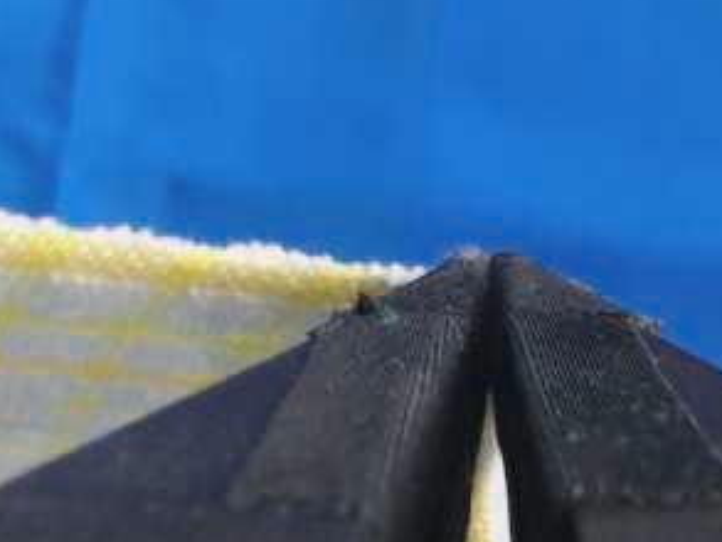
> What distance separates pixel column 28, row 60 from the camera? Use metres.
It's roughly 0.332 metres from the lens.
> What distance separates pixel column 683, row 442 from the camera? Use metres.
It's roughly 0.091 metres from the lens.
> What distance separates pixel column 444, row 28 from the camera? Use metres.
It's roughly 0.359 metres from the lens.
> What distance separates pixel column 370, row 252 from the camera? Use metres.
It's roughly 0.334 metres from the lens.
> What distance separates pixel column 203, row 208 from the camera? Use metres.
It's roughly 0.330 metres from the lens.
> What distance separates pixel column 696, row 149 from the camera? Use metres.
It's roughly 0.363 metres from the lens.
